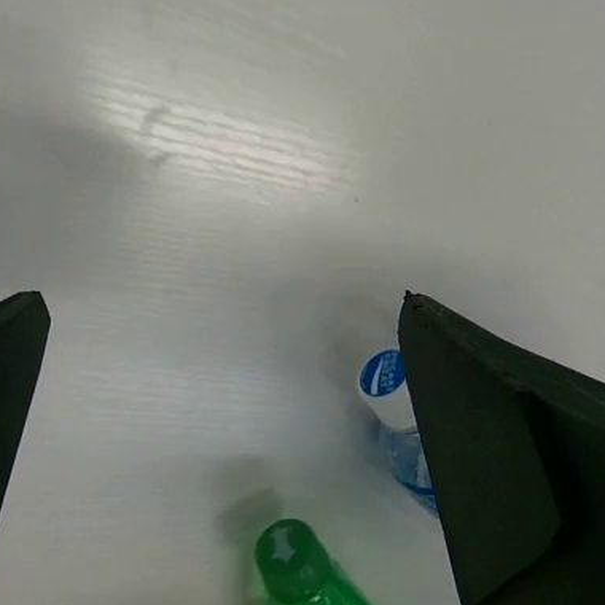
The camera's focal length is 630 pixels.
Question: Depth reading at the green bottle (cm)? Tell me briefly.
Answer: That's 27.1 cm.

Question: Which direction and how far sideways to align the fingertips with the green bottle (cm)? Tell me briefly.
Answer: For the green bottle: 2.9 cm right.

